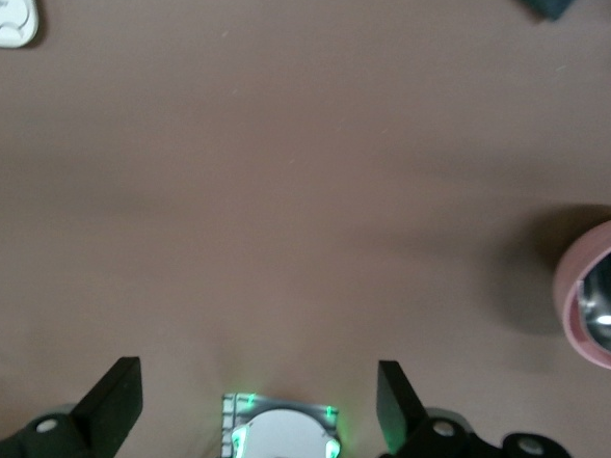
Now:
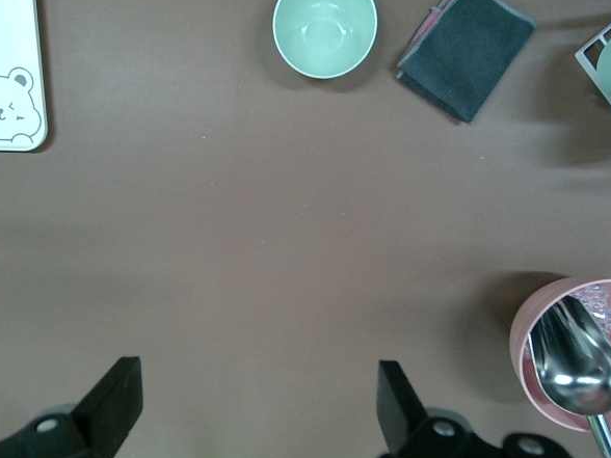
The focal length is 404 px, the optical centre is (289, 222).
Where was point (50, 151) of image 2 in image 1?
[44, 47]
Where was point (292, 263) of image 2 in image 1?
[323, 185]
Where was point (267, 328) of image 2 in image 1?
[293, 252]
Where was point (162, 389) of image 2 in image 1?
[184, 307]
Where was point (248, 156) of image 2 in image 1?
[278, 58]
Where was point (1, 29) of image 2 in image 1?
out of view
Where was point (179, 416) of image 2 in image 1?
[202, 332]
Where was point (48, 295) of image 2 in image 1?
[60, 211]
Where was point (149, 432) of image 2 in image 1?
[172, 345]
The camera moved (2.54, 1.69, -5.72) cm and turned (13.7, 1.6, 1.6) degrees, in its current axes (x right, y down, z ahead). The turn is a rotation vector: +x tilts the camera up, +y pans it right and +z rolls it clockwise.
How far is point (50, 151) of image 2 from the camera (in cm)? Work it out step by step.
Same point in image 1: (44, 47)
Lens distortion: small
Without the rotation = (44, 47) rotated by (-13.7, -1.6, -1.6) degrees = (42, 157)
Shift in x = 42 - 50 = -8 px, too small to triangulate
Depth ≈ 55.7 cm
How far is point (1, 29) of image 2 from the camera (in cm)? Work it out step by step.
Same point in image 1: out of view, so can't triangulate
Depth ≈ 53.0 cm
